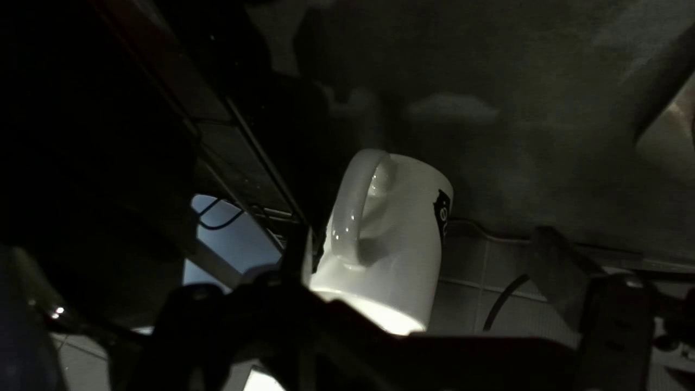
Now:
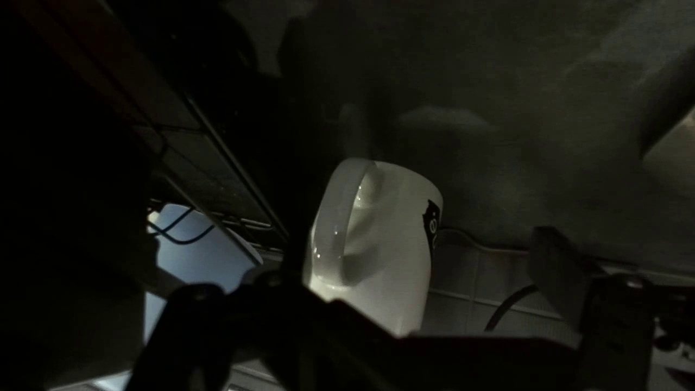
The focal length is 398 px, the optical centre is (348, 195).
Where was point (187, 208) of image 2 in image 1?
[214, 198]
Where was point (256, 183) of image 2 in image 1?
[279, 173]
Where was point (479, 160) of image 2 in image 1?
[486, 151]
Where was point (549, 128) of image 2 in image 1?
[550, 119]
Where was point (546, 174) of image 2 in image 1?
[549, 163]
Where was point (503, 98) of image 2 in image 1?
[506, 90]
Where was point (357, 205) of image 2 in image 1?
[371, 193]
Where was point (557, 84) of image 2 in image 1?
[554, 77]
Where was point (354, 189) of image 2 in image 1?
[369, 178]
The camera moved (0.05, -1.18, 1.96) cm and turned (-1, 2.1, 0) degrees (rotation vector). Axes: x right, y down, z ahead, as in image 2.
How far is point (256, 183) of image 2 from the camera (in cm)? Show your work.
Match in image 1: (279, 173)
Lens distortion: small
With the camera's turn undone = (279, 173) rotated by (1, -2.1, 0) degrees = (264, 166)
Shift in y = 166 - 183 = -17 px
Pixels from centre = 166 - 195 = -29 px
Depth = (focal length · move down - pixels from centre · move ahead) / shift = (398 · (-1.18) - (-29) · 1.96) / (-17) = (-469.64 - (-56.84)) / (-17) = -412.8 / (-17) = 24.3 cm
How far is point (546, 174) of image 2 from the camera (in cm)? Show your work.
Match in image 1: (549, 163)
Lens distortion: small
With the camera's turn undone = (549, 163) rotated by (1, -2.1, 0) degrees = (531, 157)
Shift in y = 157 - 174 = -17 px
Pixels from centre = 157 - 195 = -38 px
Depth = (focal length · move down - pixels from centre · move ahead) / shift = (398 · (-1.18) - (-38) · 1.96) / (-17) = (-469.64 - (-74.48)) / (-17) = -395.16 / (-17) = 23.2 cm
